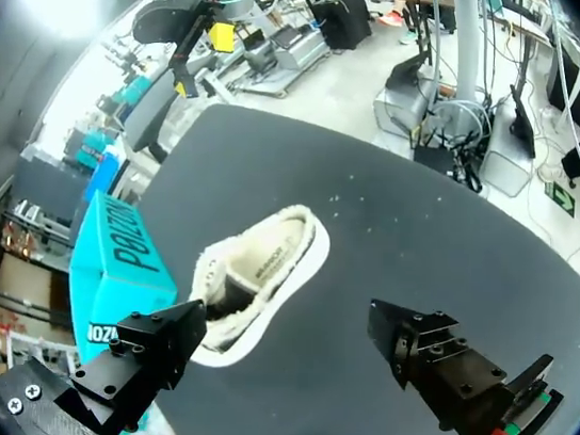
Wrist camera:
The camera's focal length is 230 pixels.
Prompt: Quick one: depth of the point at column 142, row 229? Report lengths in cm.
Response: ~48.9 cm.

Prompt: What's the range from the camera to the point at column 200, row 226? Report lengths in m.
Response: ~0.408 m.

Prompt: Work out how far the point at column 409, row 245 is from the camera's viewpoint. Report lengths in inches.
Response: ~9.3 in.

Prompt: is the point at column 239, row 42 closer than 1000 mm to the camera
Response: No.

